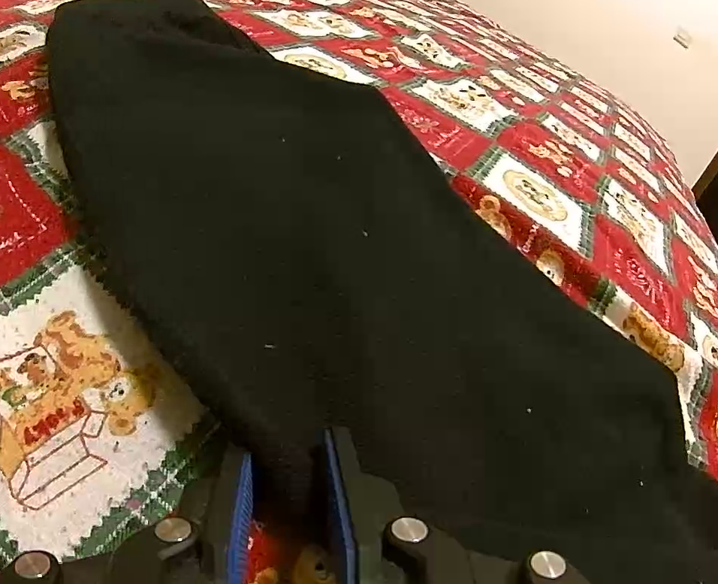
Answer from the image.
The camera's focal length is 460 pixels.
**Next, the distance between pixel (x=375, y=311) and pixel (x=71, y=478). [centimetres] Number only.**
10.4

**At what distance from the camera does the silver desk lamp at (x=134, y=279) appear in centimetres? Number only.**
Not in this picture

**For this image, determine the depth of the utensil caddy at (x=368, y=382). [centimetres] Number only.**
Utensil caddy not found

